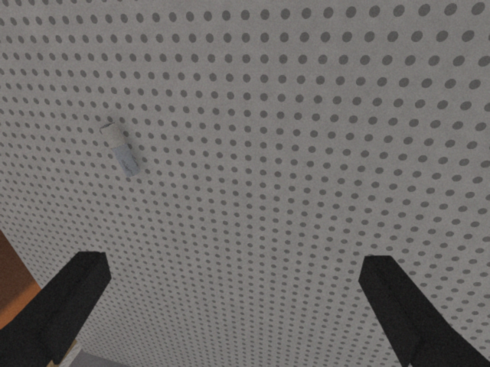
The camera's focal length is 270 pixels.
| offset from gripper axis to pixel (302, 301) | 7 cm right; 18 cm down |
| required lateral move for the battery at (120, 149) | Left |
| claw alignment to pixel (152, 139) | 8 cm left; 1 cm up |
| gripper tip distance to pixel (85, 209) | 29 cm |
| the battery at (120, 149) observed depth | 24 cm |
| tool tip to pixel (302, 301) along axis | 15 cm |
